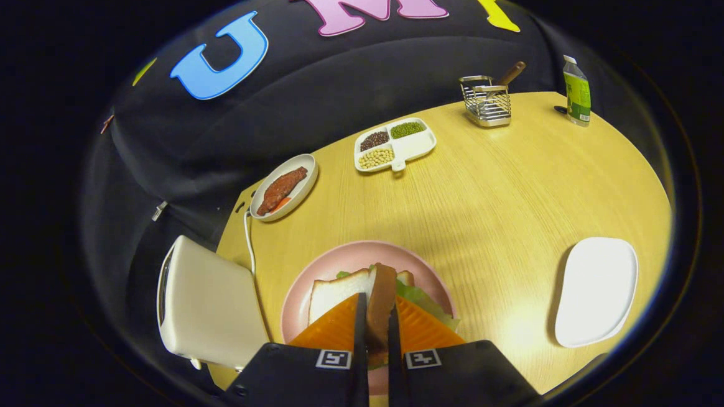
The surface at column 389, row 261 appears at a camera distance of 21.2 cm.
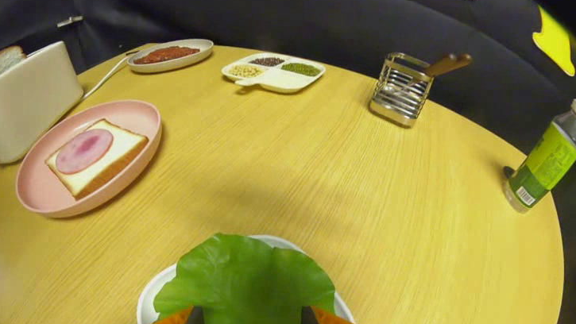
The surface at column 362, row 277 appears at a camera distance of 18.1 cm.
